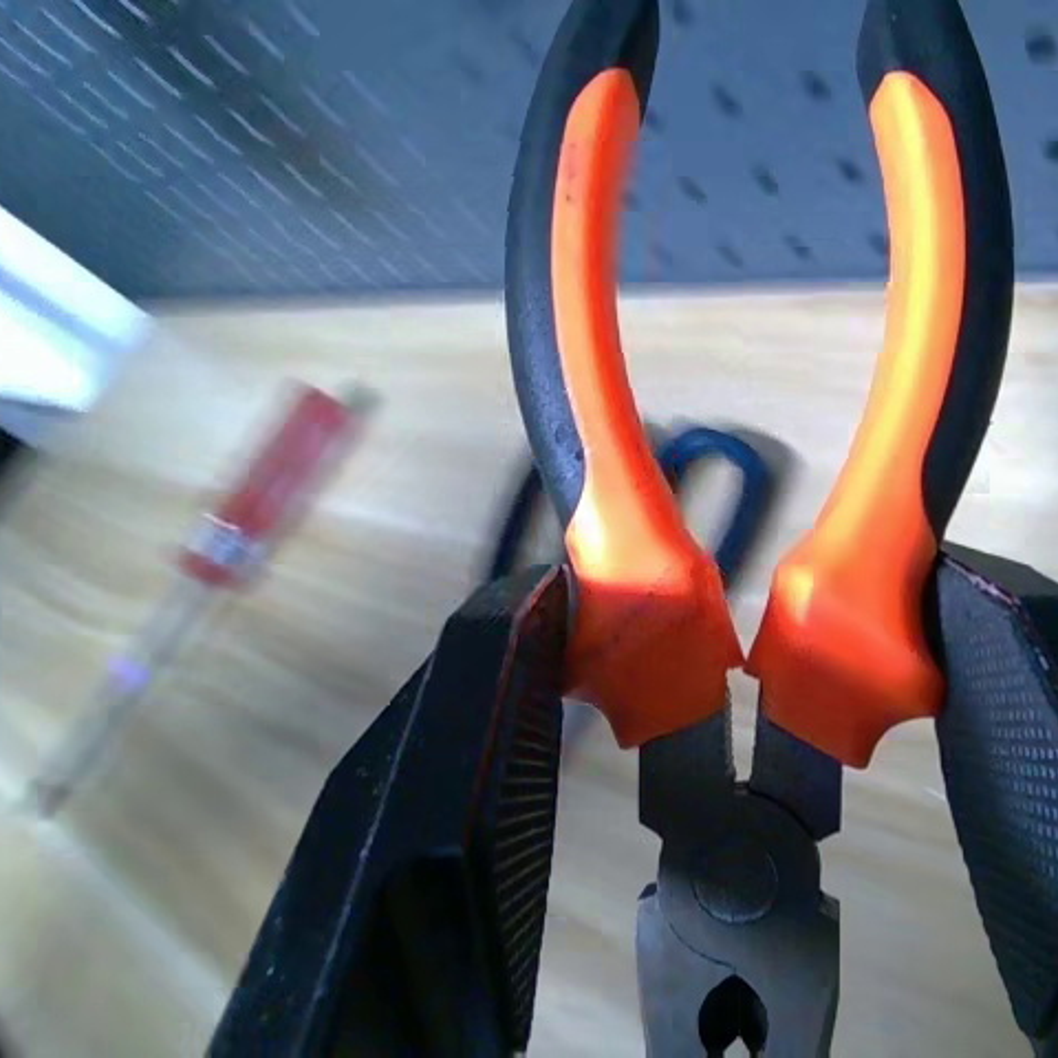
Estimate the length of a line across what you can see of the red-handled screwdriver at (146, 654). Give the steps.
Actual size ≈ 22.4 cm
Edge pixels: (33, 805), (352, 384)
Size in pixels = √((352 - 33)² + (805 - 384)²) = 528 px
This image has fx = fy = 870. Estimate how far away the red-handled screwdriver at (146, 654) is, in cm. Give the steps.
Depth = focal length × actual size / size in pixels = 870 × 22.4 / 528 = 36.9 cm
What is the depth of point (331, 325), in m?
0.421
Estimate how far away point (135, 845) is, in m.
0.316
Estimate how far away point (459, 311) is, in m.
0.367
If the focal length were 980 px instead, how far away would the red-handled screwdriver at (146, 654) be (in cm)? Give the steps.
Depth = focal length × actual size / size in pixels = 980 × 22.4 / 528 = 41.6 cm
